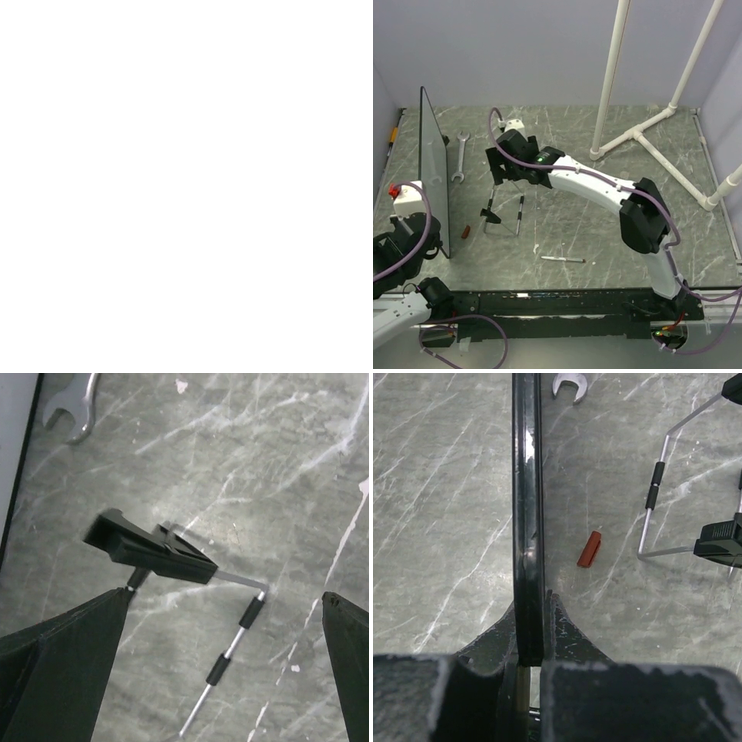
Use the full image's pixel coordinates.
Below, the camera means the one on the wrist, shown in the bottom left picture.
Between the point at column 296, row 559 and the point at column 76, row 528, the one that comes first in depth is the point at column 296, row 559.
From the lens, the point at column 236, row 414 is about 11 inches away.
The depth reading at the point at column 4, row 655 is 3 inches.
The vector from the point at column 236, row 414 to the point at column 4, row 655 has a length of 10 inches.
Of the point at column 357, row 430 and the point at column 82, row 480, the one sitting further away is the point at column 82, row 480.
